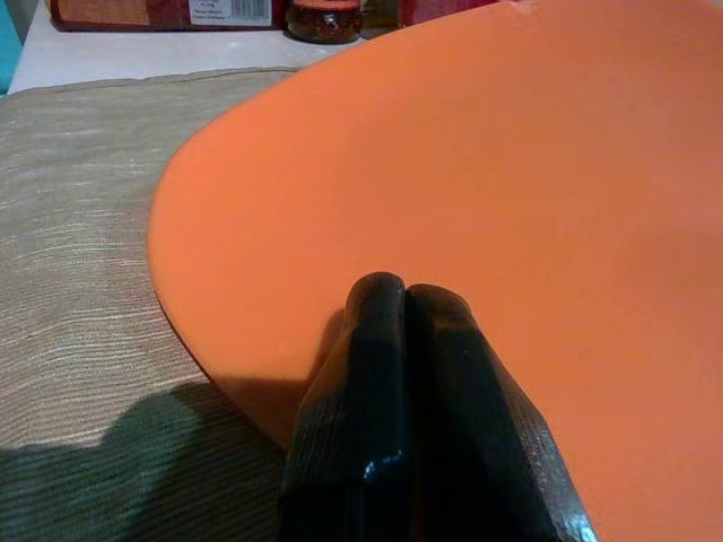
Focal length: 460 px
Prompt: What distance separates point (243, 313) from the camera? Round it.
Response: Maybe 12 centimetres.

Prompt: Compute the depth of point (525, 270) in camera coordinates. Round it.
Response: Somewhere near 13 centimetres.

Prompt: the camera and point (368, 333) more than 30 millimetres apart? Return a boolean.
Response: True

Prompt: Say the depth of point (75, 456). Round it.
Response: It's roughly 9 centimetres from the lens.

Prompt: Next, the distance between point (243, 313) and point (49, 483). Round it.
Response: I get 5 centimetres.

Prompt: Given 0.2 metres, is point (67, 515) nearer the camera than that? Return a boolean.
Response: True

